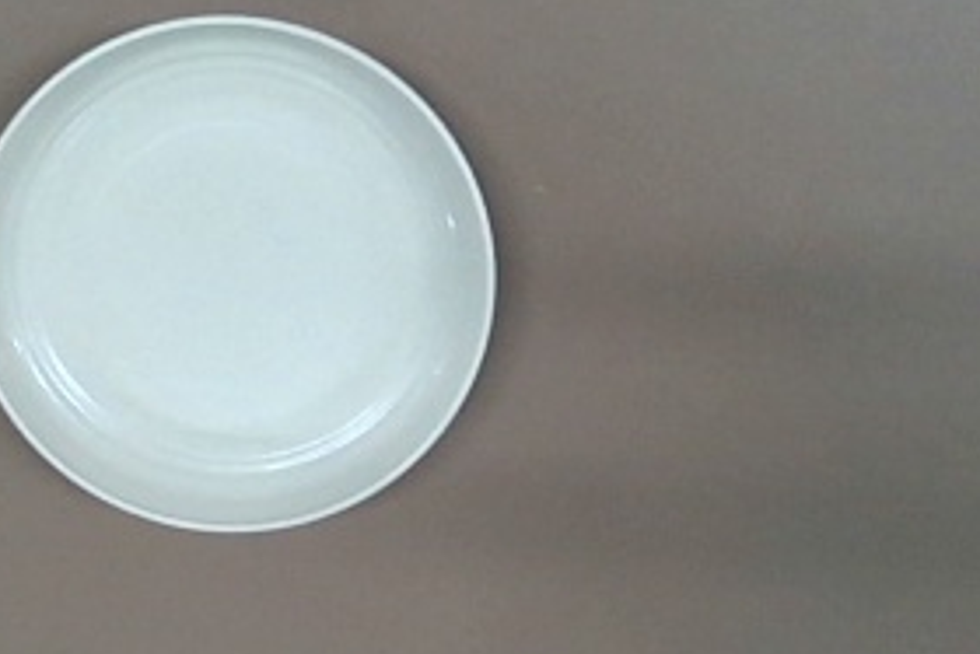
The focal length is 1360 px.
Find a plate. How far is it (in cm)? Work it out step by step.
Location: (225, 236)
Edges: (229, 19), (229, 529)
Size in pixels = 529 - 19 = 510 px
Real size ≈ 19.8 cm
Depth = focal length * real size / size in pixels = 1360 * 19.8 / 510 = 52.8 cm
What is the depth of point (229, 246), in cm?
52.3
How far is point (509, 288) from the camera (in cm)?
53.0
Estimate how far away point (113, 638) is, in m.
0.58
